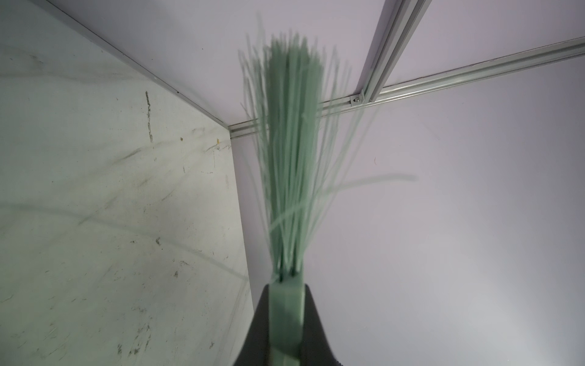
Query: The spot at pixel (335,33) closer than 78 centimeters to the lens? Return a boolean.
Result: True
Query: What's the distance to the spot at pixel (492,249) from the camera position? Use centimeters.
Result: 51.2 centimeters
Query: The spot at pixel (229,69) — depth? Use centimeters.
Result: 37.2 centimeters
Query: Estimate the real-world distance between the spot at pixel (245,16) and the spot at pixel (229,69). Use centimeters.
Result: 11.2 centimeters
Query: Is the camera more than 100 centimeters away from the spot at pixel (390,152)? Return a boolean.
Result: False
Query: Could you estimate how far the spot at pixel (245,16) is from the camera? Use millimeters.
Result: 272 millimeters
